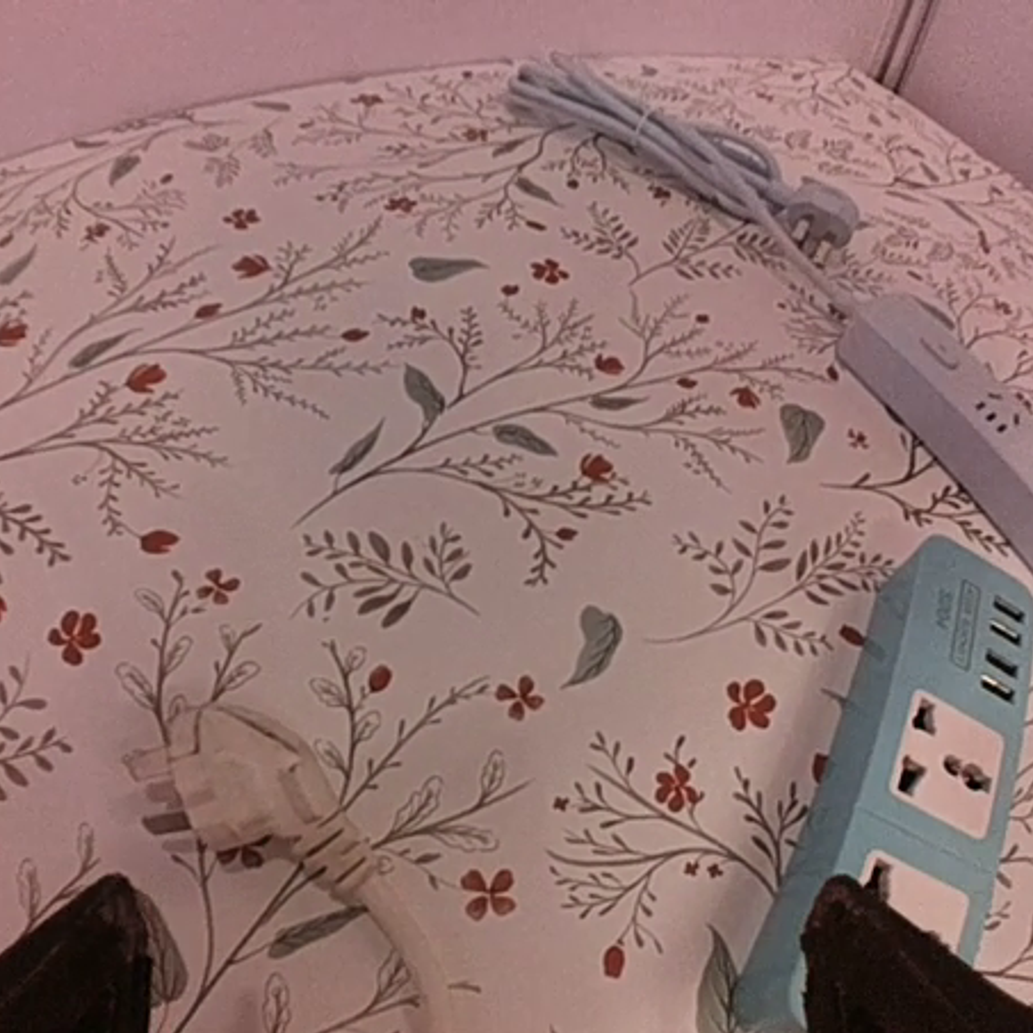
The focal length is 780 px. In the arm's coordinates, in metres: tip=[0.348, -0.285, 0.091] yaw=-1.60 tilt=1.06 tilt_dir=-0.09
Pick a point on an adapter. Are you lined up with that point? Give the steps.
Adapter: at (908, 810)
Going straight down, the gripper lands at: (436, 976)
Offset right in the picture ≈ 0.116 m
Offset up in the picture ≈ 0.030 m
Picture right, in the arm's axes = (cos(yaw), sin(yaw)) = (cos(-1.60), sin(-1.60)) = (-0.029, -1.000)
Picture up, in the arm's axes = (-sin(yaw), cos(yaw)) = (1.000, -0.029)
Move = offset right * picture right + offset up * picture up = 0.116 * (-0.029, -1.000) + 0.030 * (1.000, -0.029) = (0.027, -0.117) m
New position = tip + move = (0.348, -0.285) + (0.027, -0.117) = (0.375, -0.402) m
Length of the move = sqrt(0.027^2 + (-0.117)^2) = 0.120 m
Lined up (within 0.02 m)? 0.120 >= 0.02, so no
